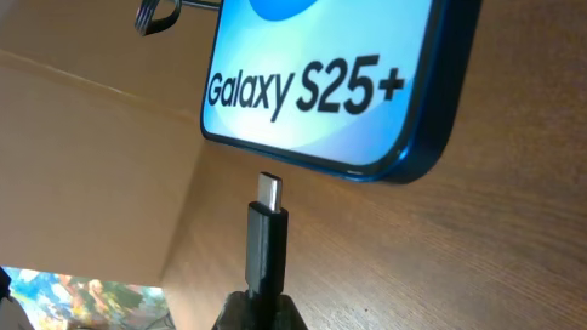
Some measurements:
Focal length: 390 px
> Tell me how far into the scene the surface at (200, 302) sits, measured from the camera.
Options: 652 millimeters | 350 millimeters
652 millimeters
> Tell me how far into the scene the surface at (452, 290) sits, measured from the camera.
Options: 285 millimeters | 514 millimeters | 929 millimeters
285 millimeters
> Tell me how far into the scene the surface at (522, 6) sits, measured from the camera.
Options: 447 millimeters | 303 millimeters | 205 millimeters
303 millimeters
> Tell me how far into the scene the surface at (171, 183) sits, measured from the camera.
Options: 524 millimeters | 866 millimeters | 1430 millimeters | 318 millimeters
866 millimeters
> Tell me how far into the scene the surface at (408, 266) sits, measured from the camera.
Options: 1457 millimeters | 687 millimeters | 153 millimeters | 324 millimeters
324 millimeters
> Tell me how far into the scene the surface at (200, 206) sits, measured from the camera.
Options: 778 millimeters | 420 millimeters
778 millimeters
